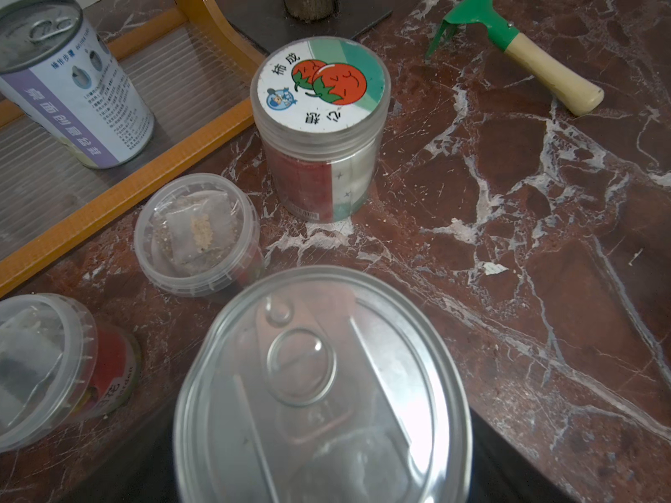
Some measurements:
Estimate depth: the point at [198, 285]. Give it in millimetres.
143 mm.
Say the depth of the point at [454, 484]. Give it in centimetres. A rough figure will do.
7 cm.
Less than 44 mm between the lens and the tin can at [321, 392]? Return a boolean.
False
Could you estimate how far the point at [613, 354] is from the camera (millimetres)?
196 mm.
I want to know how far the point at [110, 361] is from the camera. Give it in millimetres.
153 mm.
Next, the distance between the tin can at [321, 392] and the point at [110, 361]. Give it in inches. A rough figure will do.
6 in.
